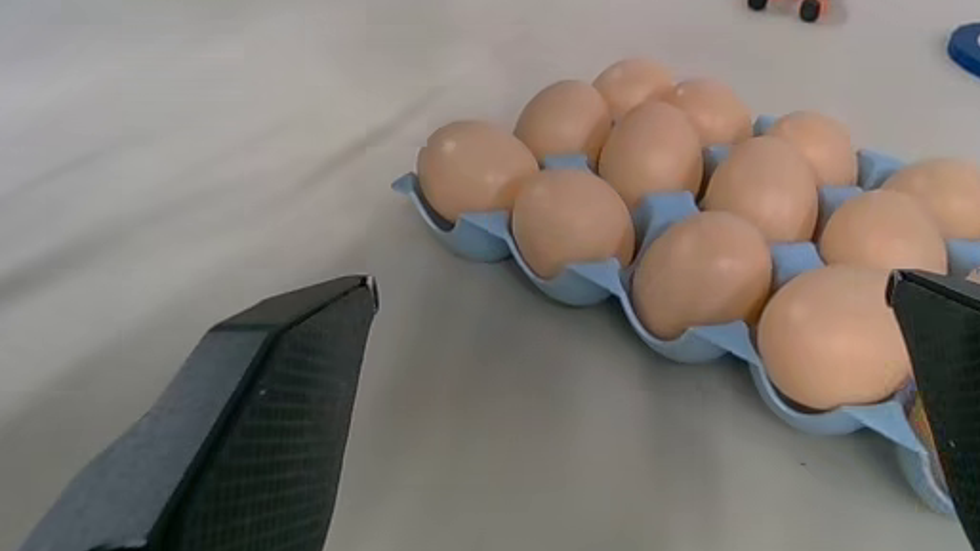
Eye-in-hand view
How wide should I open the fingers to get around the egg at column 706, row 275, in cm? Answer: 4.4 cm
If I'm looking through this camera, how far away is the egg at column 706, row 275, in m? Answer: Maybe 0.227 m.
